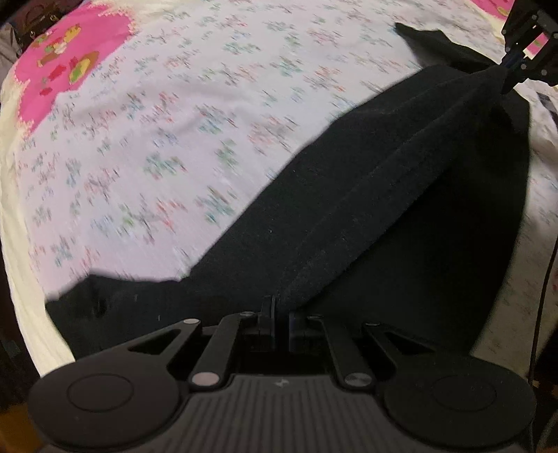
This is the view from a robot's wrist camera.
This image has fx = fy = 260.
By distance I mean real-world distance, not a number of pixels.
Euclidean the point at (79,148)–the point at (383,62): 18in
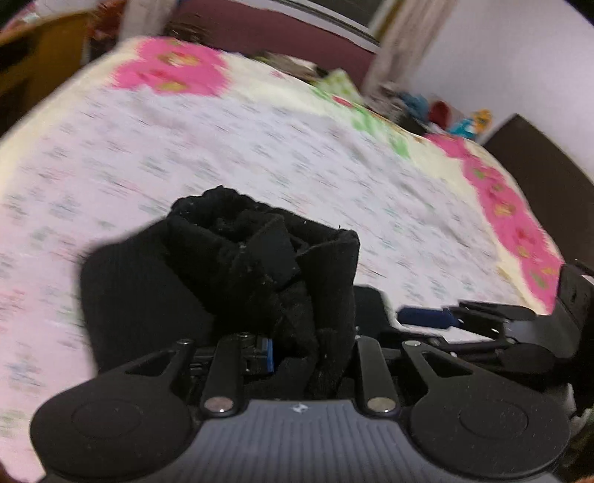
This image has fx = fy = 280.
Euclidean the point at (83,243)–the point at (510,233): 50in
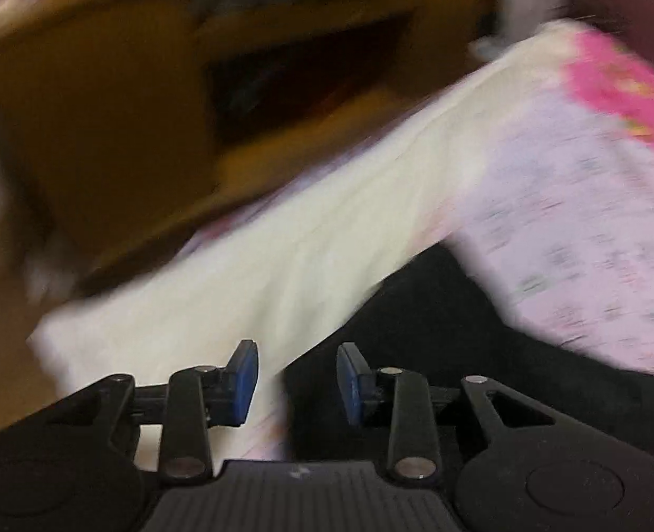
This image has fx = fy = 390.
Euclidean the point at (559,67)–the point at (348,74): 27in
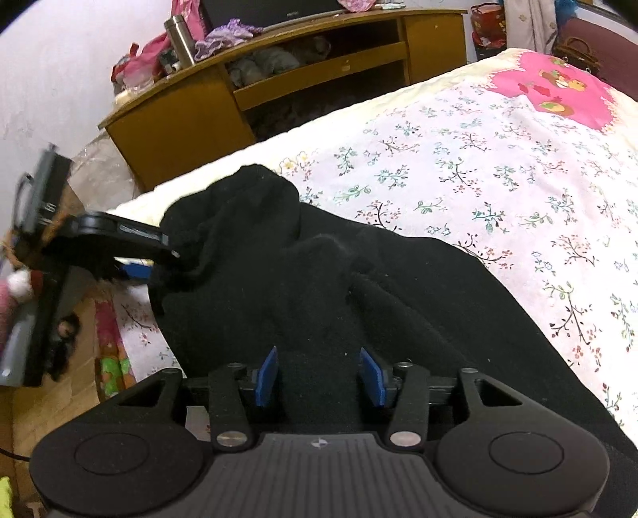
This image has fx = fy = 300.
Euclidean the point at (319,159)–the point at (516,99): 17in
